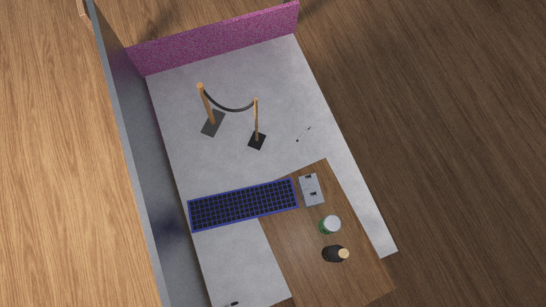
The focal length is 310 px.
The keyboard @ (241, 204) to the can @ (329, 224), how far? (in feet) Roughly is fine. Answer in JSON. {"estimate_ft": 1}
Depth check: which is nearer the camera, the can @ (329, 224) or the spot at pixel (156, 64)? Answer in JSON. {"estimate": "can @ (329, 224)"}
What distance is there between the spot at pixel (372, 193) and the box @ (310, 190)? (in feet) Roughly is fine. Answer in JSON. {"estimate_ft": 3}
